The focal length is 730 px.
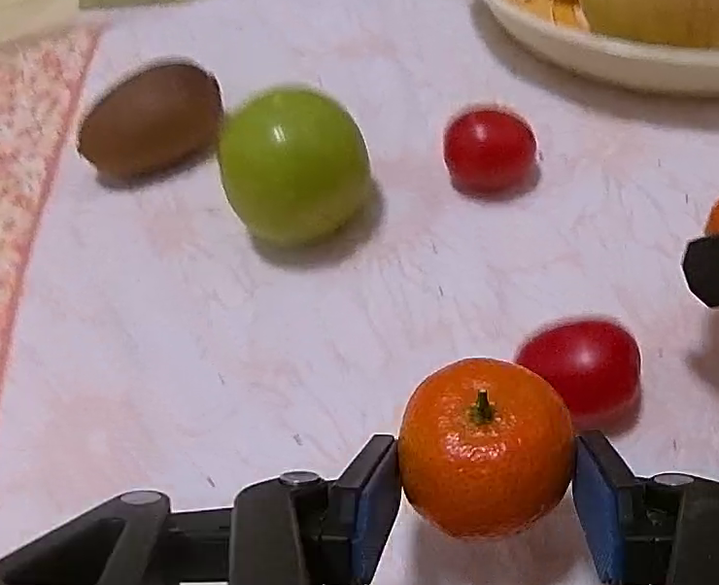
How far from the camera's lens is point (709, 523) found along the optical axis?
0.086 metres

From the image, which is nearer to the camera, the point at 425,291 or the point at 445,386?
the point at 445,386

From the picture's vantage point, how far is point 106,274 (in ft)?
0.898

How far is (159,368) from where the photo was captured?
0.790 ft

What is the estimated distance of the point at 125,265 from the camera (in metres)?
0.275

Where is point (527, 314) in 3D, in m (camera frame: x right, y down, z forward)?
(0.053, 0.007, 0.227)

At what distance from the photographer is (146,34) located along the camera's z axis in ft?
1.273

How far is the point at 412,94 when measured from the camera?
306mm

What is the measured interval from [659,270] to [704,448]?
6.7 centimetres

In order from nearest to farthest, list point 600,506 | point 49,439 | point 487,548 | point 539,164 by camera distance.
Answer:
point 600,506 < point 487,548 < point 49,439 < point 539,164

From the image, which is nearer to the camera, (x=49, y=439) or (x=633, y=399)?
(x=633, y=399)

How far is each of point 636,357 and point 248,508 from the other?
0.126 m

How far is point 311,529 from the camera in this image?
0.109 meters

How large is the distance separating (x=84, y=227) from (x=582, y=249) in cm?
20.2

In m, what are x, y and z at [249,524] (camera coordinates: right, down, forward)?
(-0.016, 0.032, 0.098)

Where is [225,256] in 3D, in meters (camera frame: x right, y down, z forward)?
(-0.050, -0.013, 0.267)

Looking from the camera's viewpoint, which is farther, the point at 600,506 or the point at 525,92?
the point at 525,92

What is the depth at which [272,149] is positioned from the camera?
0.233 m

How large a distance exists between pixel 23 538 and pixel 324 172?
156mm

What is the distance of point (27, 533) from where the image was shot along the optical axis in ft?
0.689

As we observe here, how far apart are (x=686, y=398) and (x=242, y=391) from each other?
137 mm

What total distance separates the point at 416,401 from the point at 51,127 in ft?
0.945

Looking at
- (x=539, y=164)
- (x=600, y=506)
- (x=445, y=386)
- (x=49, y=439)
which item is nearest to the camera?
(x=600, y=506)
